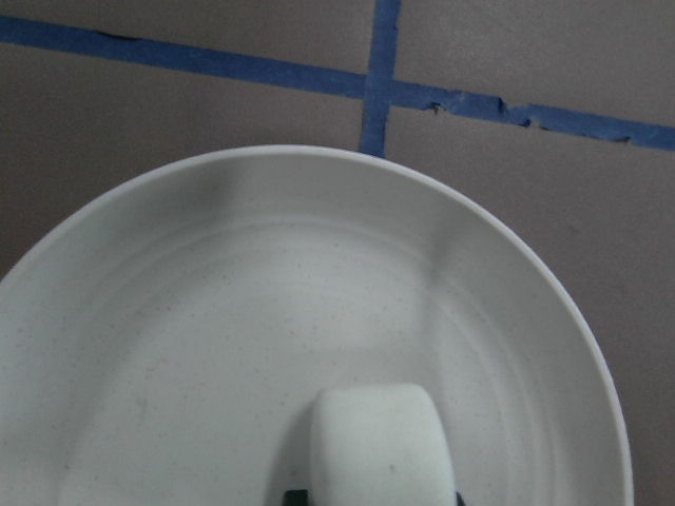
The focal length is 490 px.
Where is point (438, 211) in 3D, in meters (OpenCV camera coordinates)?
(0.032, -0.014, 0.158)

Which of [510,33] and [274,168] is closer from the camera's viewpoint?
[274,168]

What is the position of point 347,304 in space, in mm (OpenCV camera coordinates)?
(3, 17, 170)

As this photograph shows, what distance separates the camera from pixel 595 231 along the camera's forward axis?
18.5 cm

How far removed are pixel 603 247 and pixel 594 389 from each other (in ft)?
0.189

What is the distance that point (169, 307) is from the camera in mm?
164

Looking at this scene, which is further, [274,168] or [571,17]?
[571,17]

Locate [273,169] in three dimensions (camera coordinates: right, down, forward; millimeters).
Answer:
(-20, -27, 154)

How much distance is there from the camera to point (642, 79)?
0.640 feet

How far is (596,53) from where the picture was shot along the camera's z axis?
194 millimetres

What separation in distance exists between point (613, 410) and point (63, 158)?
199mm

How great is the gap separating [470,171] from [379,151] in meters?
0.035

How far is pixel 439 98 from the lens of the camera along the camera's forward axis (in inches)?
7.30

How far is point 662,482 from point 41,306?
218 millimetres

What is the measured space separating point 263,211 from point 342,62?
6.7cm

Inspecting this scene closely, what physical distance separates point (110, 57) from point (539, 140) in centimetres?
16.1

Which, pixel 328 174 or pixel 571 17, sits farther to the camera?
pixel 571 17

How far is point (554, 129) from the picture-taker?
18.8cm

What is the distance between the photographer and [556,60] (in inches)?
7.57

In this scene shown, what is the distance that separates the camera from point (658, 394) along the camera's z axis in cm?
17.9

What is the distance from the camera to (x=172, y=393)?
16.1 centimetres
